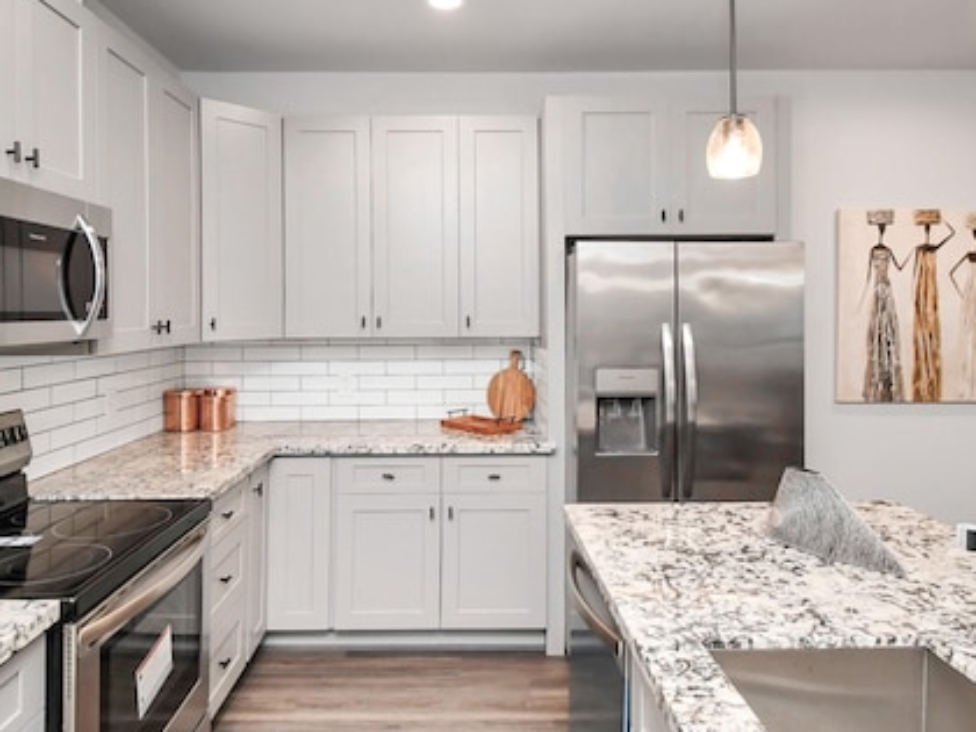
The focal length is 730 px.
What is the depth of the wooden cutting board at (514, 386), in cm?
345.1
